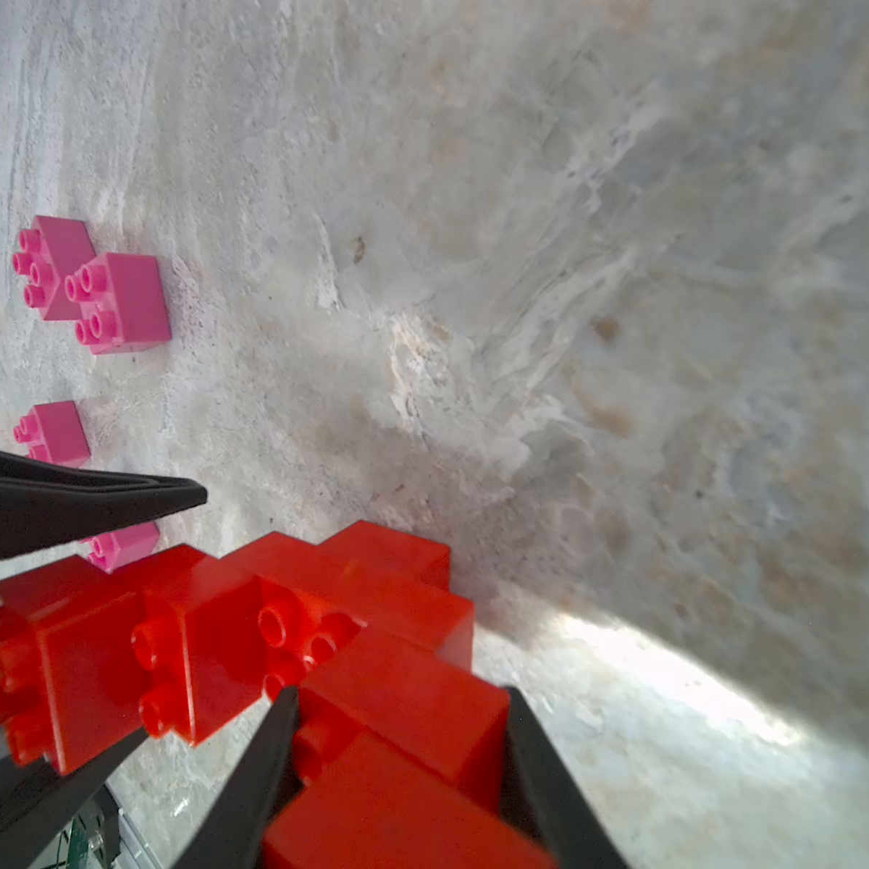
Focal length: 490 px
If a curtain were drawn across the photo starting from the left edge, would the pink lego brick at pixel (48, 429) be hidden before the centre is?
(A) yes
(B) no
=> (A)
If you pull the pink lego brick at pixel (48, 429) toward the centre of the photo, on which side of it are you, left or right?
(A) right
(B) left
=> (A)
